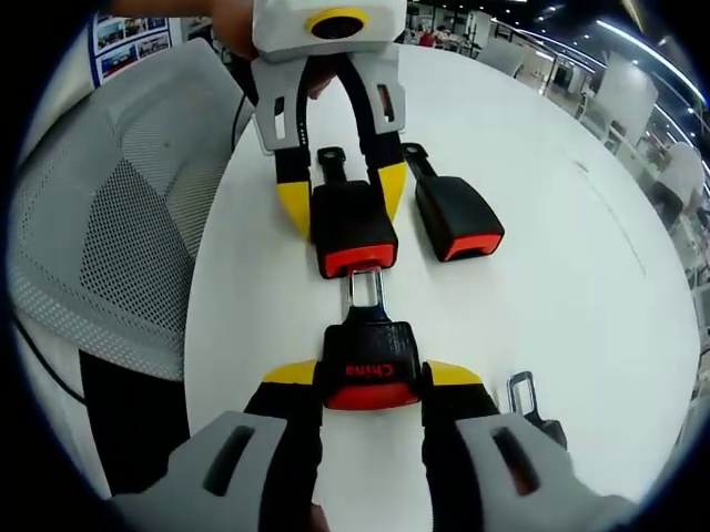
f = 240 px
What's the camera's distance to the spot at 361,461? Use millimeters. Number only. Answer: 97
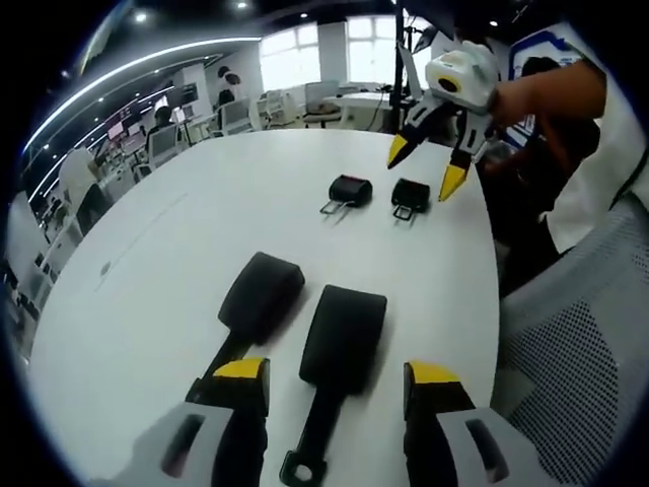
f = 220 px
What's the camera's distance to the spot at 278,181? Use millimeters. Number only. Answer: 346
